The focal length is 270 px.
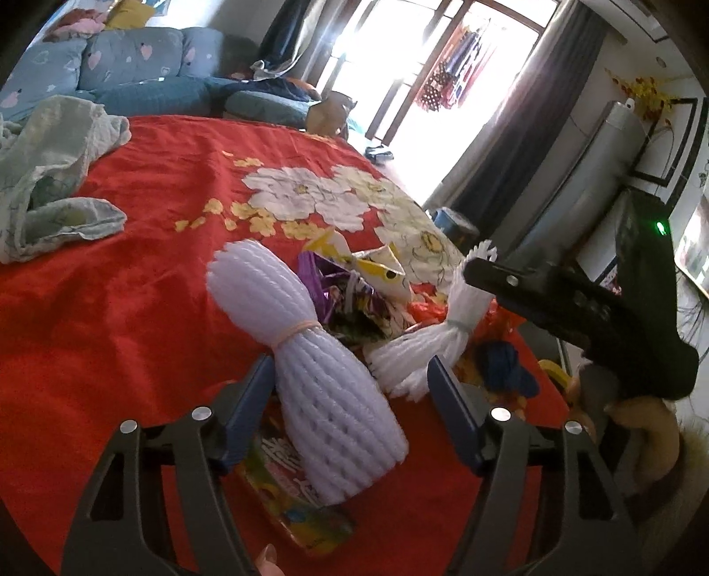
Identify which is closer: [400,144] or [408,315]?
[408,315]

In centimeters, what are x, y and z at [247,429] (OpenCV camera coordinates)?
(-3.5, 4.5, 7.6)

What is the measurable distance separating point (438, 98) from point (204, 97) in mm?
2185

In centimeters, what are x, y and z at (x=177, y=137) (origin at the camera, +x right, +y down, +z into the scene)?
(-26.7, -23.2, 30.0)

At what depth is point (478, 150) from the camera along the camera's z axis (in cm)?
160.2

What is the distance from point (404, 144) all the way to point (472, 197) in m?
1.043

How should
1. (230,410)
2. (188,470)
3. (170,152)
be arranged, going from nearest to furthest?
(188,470) < (230,410) < (170,152)

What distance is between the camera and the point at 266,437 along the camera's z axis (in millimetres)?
108

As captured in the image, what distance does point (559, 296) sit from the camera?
108 mm

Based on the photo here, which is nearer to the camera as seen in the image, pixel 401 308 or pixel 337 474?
pixel 337 474

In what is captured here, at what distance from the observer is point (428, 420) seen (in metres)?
0.164

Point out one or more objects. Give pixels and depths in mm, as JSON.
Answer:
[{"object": "red blanket", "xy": [133, 310], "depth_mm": 120}]

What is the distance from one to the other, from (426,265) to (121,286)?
29.6cm

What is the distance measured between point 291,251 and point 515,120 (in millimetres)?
1975

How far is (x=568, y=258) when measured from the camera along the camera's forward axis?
1.461 m

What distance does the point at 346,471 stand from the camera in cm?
9.0

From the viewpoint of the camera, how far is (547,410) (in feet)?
0.709

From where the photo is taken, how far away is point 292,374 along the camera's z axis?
0.351ft
